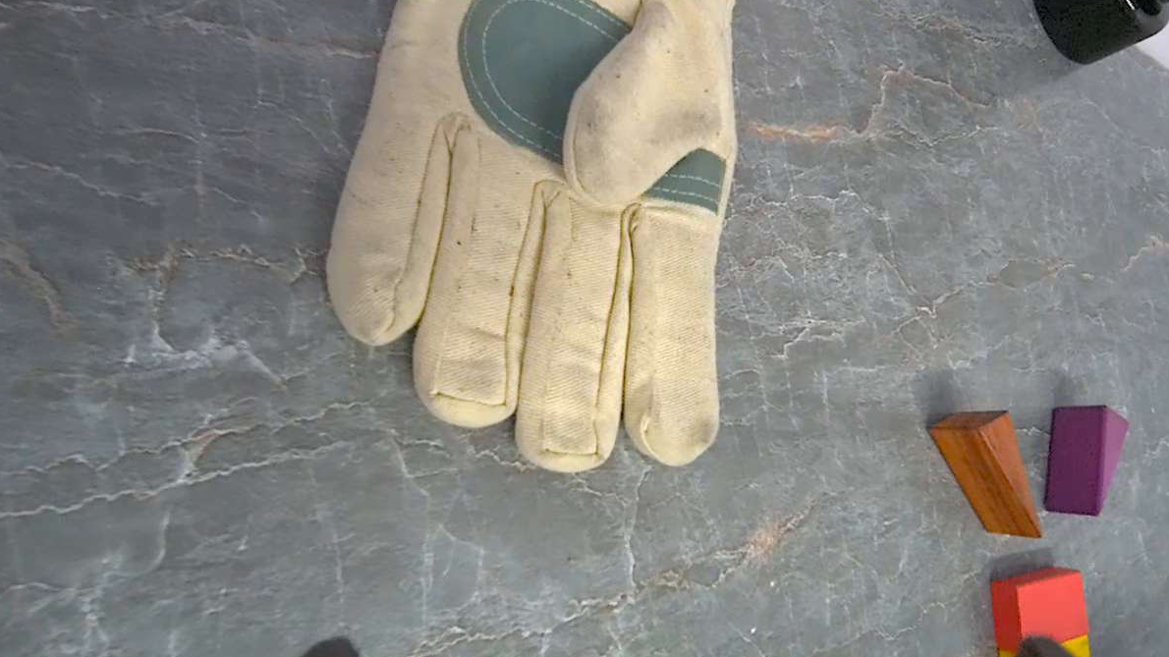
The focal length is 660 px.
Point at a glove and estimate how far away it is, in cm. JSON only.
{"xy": [535, 193], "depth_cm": 22.7}
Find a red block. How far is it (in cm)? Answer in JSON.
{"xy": [1039, 607], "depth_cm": 33.3}
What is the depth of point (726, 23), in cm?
28.2
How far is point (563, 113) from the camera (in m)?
0.24
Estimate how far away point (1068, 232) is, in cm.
43.3
